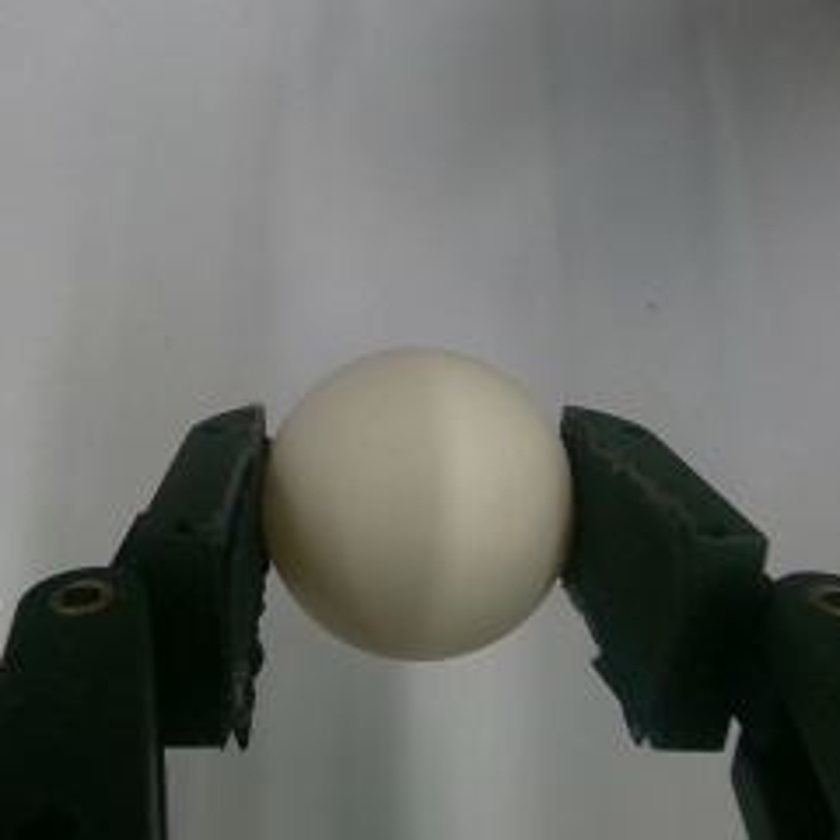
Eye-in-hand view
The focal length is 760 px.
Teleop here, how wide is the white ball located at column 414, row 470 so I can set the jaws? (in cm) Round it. It's about 3 centimetres across.
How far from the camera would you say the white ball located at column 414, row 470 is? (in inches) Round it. Maybe 3 inches.
